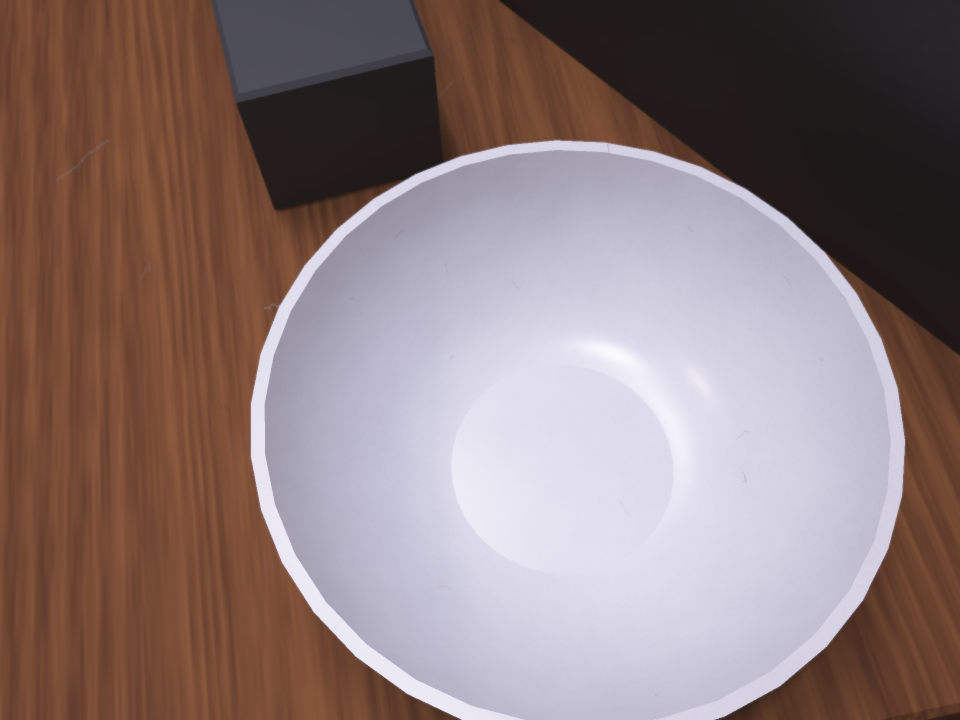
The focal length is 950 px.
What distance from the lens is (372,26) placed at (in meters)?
0.255

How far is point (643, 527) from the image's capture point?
0.239m

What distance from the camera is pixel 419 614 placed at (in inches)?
8.45

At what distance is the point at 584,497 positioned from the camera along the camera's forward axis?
24.3 centimetres

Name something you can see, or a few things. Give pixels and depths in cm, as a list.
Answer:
- bowl (577, 438): 25.0 cm

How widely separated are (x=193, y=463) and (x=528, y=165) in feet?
0.388

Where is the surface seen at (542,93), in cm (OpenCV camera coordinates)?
(2.0, -8.7, 30.8)

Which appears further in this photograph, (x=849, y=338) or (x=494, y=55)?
(x=494, y=55)

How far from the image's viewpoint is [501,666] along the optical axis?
0.679ft

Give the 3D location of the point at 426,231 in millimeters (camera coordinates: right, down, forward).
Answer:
(-14, -33, 244)

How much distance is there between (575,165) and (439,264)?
0.143ft

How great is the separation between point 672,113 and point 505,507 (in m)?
0.136

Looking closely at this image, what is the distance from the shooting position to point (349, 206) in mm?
290

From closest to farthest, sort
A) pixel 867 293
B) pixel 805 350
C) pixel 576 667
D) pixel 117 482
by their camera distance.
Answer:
1. pixel 576 667
2. pixel 805 350
3. pixel 117 482
4. pixel 867 293

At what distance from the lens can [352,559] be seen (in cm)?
21.5

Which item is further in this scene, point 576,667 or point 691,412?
point 691,412

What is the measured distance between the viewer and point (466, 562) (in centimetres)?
23.5

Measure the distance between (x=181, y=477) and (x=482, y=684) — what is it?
10.3 cm
